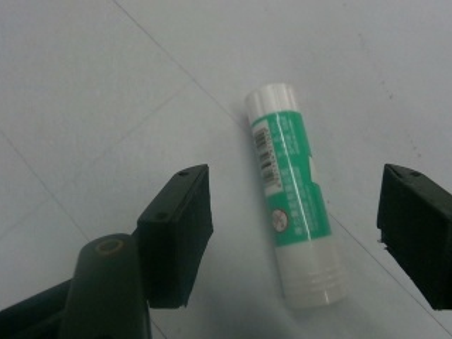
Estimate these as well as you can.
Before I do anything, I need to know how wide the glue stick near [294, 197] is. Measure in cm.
2.4 cm
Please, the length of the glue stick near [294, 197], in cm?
9.6 cm
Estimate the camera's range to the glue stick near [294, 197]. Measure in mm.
129 mm
